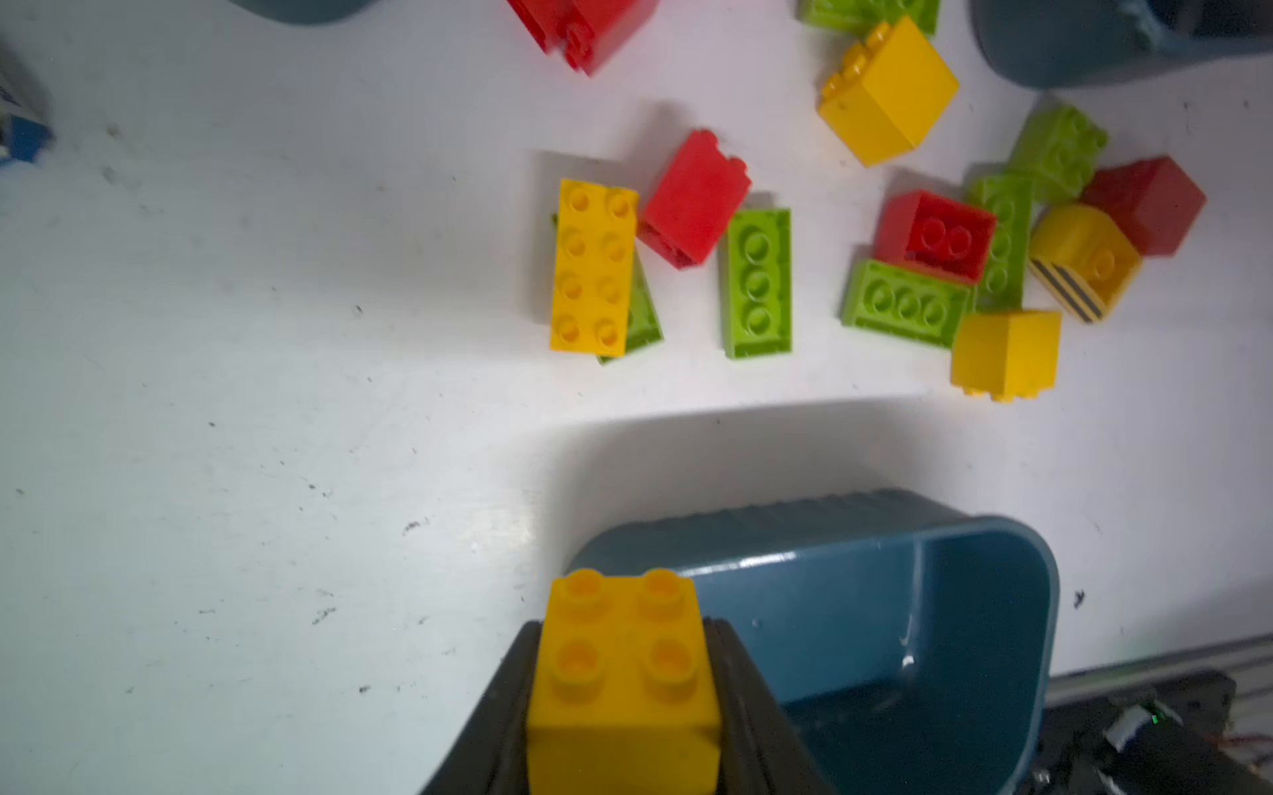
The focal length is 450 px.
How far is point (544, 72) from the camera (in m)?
0.19
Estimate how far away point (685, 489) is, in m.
0.24
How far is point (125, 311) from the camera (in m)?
0.17
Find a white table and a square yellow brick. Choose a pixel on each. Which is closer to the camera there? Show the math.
White table: pixel (207, 344), depth ≈ 18.2 cm
Square yellow brick: pixel (624, 681), depth ≈ 7.4 cm
Comparison: 7.4 < 18.2
Closer: square yellow brick
